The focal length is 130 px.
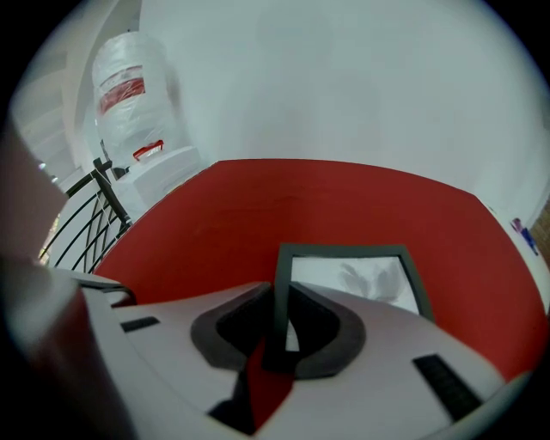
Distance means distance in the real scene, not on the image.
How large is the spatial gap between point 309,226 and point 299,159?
12.50 inches

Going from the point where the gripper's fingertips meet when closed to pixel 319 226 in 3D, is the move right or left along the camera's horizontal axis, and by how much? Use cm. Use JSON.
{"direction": "right", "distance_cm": 6.7}

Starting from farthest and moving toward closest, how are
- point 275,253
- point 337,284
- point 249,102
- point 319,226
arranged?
point 249,102, point 319,226, point 275,253, point 337,284

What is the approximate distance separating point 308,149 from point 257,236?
1.179 feet

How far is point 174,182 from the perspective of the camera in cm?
35.2

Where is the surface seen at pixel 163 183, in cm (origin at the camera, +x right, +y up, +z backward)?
(-34.6, 11.1, -31.6)

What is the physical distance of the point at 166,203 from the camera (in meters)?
0.27

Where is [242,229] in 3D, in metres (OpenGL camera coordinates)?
(-0.050, -0.014, -0.186)

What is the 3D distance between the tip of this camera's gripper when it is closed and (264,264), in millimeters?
36

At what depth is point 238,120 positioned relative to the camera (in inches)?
14.86

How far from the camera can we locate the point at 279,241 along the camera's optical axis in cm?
16.5

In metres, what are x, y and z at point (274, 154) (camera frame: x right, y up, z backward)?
(-0.008, 0.230, -0.429)

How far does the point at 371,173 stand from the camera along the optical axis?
31.6 cm

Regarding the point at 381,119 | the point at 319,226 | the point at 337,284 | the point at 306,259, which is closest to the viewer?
the point at 337,284

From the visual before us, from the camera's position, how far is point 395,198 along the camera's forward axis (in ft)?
0.72

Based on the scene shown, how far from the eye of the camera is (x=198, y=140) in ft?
1.48

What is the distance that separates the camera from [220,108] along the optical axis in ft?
1.17

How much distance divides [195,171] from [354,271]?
55.5cm

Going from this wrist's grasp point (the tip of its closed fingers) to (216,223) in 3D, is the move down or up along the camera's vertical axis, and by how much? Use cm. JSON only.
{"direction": "up", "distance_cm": 4.7}

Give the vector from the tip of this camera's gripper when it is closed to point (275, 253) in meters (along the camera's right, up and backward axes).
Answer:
(0.005, 0.013, -0.045)

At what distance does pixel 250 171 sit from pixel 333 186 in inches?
9.11

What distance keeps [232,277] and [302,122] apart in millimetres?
438

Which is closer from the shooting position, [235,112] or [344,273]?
[344,273]

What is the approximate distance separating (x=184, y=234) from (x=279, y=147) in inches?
15.22

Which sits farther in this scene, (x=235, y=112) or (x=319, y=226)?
(x=235, y=112)

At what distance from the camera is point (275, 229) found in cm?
18.1
